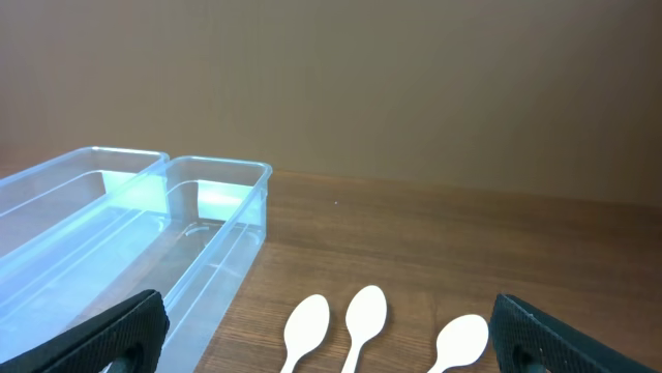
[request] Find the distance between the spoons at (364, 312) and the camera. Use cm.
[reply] 33.3 centimeters
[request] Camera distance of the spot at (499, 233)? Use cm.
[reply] 48.4 centimeters
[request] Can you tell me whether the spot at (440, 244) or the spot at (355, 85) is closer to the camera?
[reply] The spot at (440, 244)
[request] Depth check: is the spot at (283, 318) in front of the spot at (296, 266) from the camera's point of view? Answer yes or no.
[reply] Yes
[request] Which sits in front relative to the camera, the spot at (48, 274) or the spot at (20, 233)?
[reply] The spot at (48, 274)
